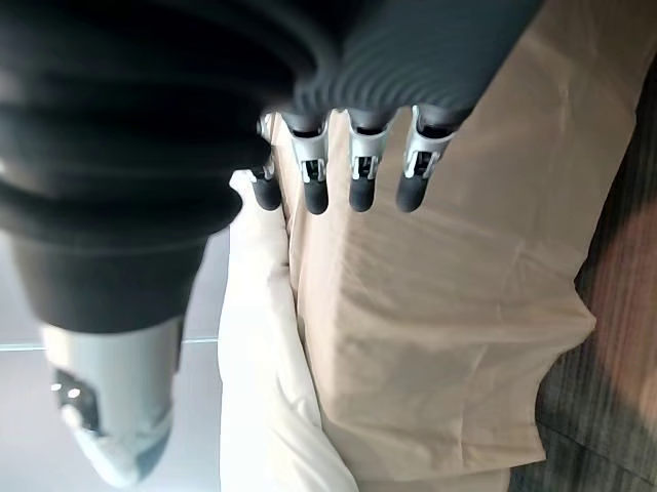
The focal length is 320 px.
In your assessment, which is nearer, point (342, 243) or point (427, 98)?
point (427, 98)

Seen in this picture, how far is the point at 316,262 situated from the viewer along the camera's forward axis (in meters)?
0.468

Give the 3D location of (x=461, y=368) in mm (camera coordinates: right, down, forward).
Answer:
(221, 159, 482)

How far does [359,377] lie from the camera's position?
0.448m

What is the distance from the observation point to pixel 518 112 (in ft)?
1.411

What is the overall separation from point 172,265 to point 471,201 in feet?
1.477

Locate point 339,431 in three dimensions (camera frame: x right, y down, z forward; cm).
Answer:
(3.7, 23.6, 45.2)

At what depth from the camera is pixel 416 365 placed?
18.20 inches

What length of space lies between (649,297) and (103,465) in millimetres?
798

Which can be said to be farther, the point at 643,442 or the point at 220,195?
the point at 643,442

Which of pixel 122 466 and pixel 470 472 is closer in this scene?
pixel 122 466

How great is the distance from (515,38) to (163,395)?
11.0 cm

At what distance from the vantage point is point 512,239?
1.513 feet

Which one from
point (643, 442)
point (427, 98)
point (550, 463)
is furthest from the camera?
point (550, 463)

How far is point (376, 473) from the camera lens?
1.507 feet

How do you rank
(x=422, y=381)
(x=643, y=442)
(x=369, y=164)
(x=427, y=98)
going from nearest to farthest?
(x=427, y=98) → (x=369, y=164) → (x=422, y=381) → (x=643, y=442)

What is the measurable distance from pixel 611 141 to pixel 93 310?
0.669 m

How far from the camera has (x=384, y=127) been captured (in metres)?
0.124

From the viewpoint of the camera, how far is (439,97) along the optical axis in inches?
3.34

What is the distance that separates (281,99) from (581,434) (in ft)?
2.910

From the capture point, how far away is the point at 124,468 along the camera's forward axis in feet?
0.235

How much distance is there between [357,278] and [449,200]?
158 millimetres

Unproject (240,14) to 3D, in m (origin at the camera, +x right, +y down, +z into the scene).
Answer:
(-0.011, -0.037, 0.049)
